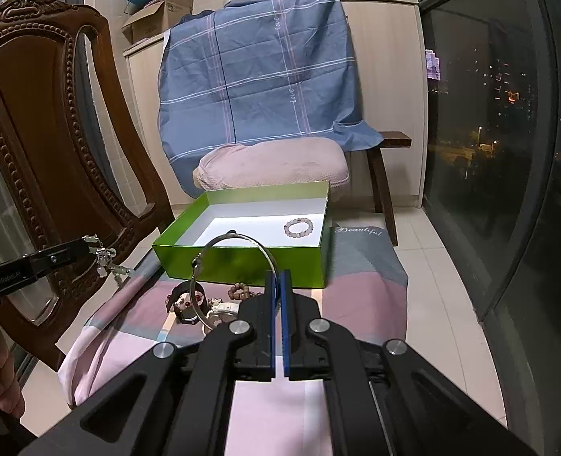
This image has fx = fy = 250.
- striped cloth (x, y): <363, 292>
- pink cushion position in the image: <270, 167>
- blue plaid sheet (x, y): <258, 74>
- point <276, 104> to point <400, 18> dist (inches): 29.1
